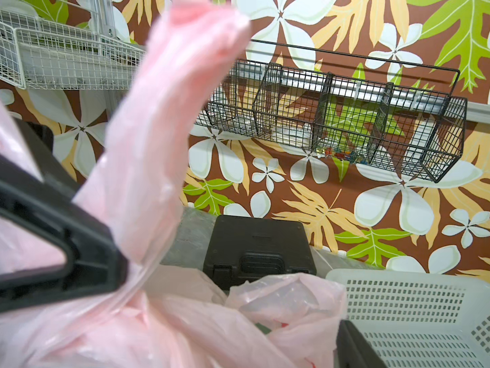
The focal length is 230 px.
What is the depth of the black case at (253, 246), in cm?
53.5
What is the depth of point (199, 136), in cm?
65.9
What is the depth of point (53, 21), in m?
0.502
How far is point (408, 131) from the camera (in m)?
0.496
